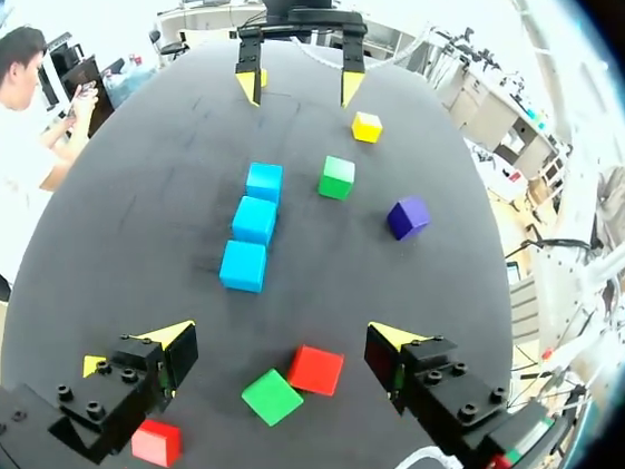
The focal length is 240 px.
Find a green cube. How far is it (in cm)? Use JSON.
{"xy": [273, 399], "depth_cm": 13.0}
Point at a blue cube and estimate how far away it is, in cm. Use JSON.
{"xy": [243, 257], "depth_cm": 17.4}
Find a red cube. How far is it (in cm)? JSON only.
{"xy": [315, 371], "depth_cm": 14.0}
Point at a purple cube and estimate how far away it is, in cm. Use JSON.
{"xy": [409, 217], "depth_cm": 20.0}
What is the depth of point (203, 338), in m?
0.17
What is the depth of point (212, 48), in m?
0.47
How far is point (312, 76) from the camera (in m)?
0.38
